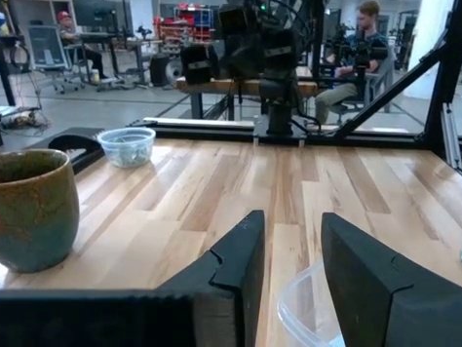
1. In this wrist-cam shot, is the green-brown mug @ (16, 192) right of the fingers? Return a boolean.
False
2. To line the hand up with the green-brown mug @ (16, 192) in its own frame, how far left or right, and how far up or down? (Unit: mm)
Left: 240 mm; down: 57 mm
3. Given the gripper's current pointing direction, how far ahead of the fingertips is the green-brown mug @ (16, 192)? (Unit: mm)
164 mm
